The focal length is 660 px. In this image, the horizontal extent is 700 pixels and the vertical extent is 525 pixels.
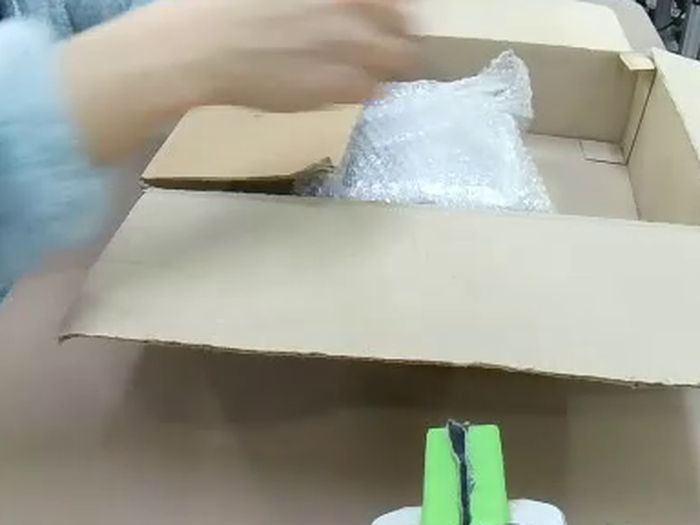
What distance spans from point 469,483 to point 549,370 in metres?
0.152

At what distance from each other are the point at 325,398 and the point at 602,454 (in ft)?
0.561

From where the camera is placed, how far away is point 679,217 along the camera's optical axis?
417 mm

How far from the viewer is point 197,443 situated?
0.376m

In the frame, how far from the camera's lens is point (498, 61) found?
0.541 meters

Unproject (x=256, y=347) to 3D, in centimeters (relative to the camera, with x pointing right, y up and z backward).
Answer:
(-4.1, -3.6, -28.3)

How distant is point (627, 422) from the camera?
1.212 feet

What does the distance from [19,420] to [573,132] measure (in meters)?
0.531

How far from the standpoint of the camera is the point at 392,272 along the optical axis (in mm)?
322

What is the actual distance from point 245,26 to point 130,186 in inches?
12.81

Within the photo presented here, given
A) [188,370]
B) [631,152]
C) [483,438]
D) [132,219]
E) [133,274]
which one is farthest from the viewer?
[631,152]

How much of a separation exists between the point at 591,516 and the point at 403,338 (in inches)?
6.20

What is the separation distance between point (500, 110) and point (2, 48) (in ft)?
1.216

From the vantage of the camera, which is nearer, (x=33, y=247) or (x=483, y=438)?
(x=483, y=438)

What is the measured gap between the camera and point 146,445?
377mm

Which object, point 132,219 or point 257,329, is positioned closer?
point 257,329

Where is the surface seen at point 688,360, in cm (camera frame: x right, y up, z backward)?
(15.0, -4.2, -26.3)

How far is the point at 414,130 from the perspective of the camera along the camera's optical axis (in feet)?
1.640

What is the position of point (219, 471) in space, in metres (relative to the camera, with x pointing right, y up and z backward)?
(-0.077, -0.119, -0.362)

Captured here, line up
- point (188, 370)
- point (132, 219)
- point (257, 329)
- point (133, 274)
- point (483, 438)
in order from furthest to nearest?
point (188, 370)
point (132, 219)
point (133, 274)
point (257, 329)
point (483, 438)

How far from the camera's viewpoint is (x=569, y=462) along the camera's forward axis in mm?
352

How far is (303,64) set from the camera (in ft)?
0.984

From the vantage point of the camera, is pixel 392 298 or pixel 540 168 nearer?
pixel 392 298
